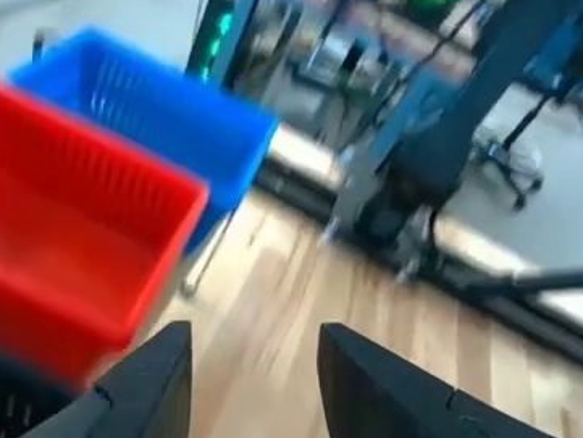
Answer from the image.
How far is the fingertip position from the red basket at pixel (10, 219) (inches)? Answer: 9.1
How far is the fingertip position from the blue basket at pixel (92, 75) (inches)? Answer: 13.1
